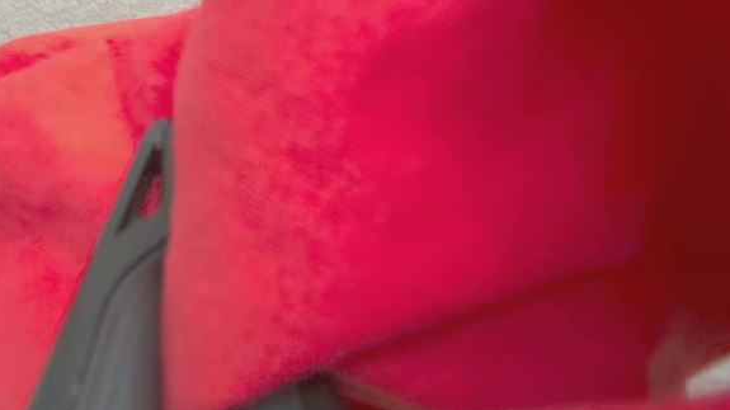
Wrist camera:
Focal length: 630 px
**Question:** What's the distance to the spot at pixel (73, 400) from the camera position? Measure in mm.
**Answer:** Approx. 57 mm.

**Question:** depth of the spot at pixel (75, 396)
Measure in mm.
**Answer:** Approx. 58 mm.

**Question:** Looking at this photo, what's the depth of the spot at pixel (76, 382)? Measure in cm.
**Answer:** Approx. 5.9 cm.

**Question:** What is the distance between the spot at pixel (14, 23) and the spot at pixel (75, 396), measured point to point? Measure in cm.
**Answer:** Approx. 23.1 cm.

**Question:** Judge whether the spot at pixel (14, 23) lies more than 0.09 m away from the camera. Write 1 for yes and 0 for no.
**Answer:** 1

